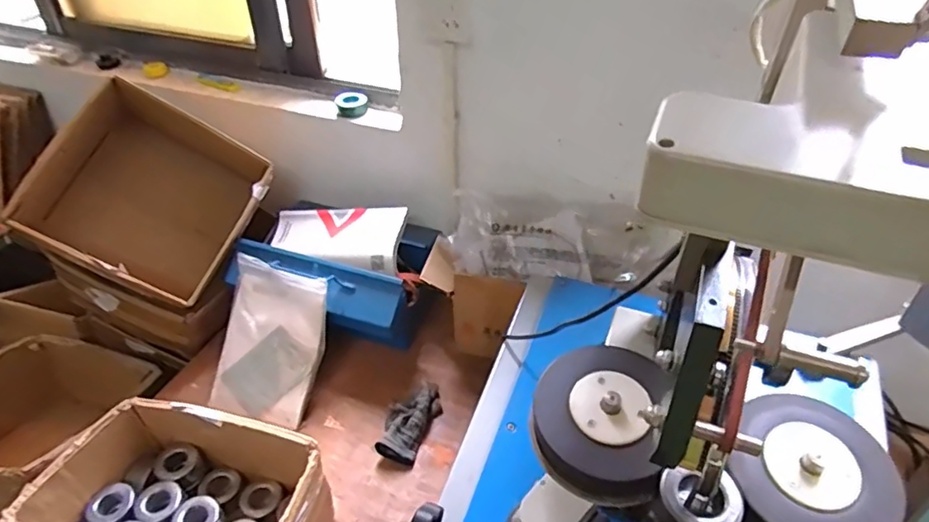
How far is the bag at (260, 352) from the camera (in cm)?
102.0
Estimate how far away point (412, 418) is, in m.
0.970
